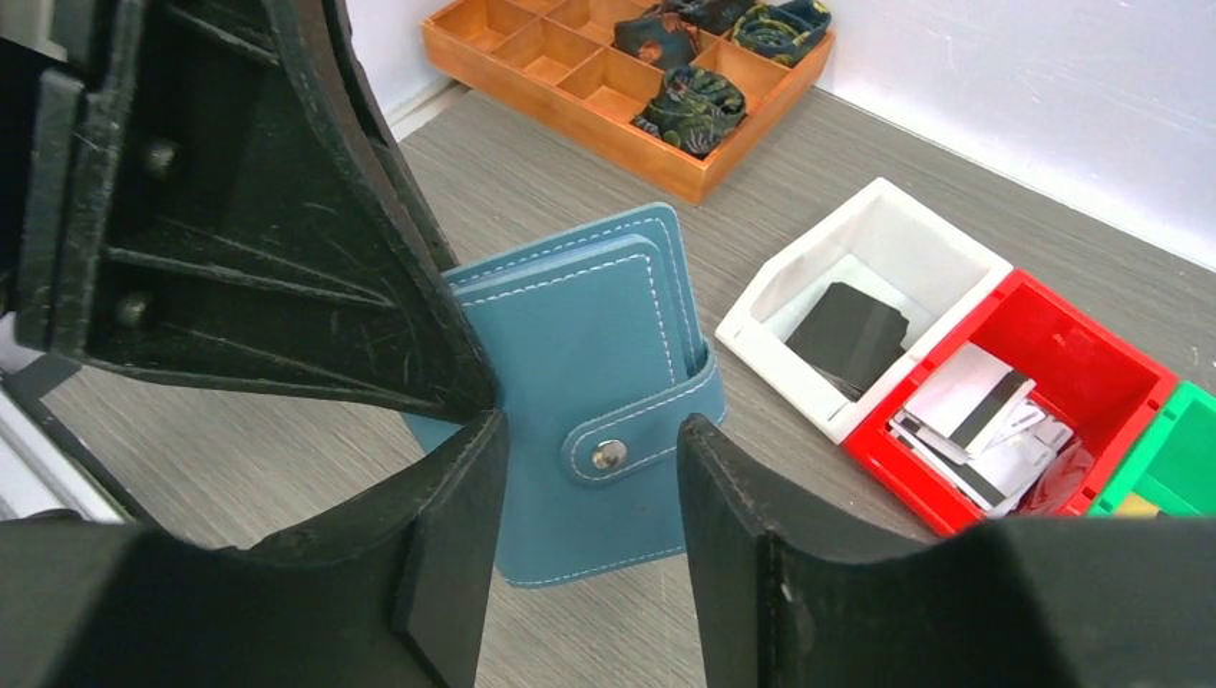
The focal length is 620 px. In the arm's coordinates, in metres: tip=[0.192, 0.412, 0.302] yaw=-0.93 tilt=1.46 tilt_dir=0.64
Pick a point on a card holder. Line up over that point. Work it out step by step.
Card holder: pixel (580, 308)
Going straight down, the gripper lands at: (588, 444)
Error right in the picture ~ -0.002 m
Error up in the picture ~ 0.022 m
Picture right, in the arm's axes = (cos(yaw), sin(yaw)) = (cos(-0.93), sin(-0.93)) = (0.598, -0.802)
Picture up, in the arm's axes = (-sin(yaw), cos(yaw)) = (0.802, 0.598)
Move = error right * picture right + error up * picture up = -0.002 * (0.598, -0.802) + 0.022 * (0.802, 0.598) = (0.016, 0.015) m
Target = tip + move = (0.192, 0.412) + (0.016, 0.015) = (0.208, 0.427) m
Length of the move = sqrt(0.016**2 + 0.015**2) = 0.022 m
Lined up before the move (within 0.02 m)? 0.022 >= 0.02, so no
